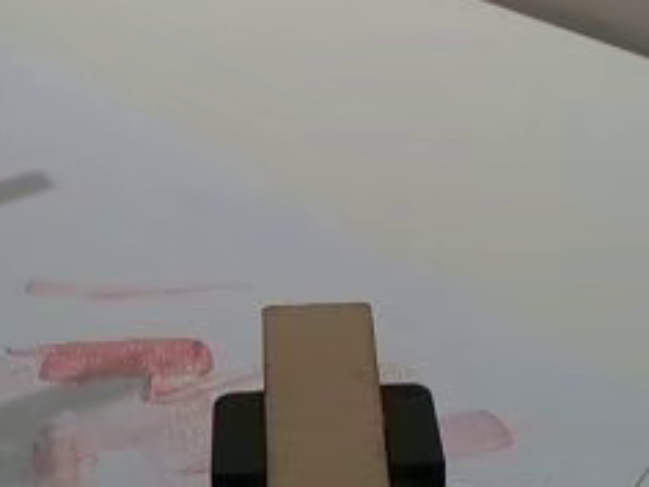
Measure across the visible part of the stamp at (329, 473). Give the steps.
Real size ≈ 1.7 cm
Edge pixels: (268, 476), (389, 472)
Size in the image = √((389 - 268)² + (476 - 472)²) = 121 px
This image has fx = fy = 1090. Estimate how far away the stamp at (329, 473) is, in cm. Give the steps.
Depth = focal length · real size / size in the image = 1090 · 1.7 / 121 = 15.3 cm
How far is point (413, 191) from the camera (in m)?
0.33
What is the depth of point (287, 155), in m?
0.34
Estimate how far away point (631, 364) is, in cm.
27.3
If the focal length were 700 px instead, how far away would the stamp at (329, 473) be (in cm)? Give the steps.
Depth = focal length · real size / size in the image = 700 · 1.7 / 121 = 9.8 cm
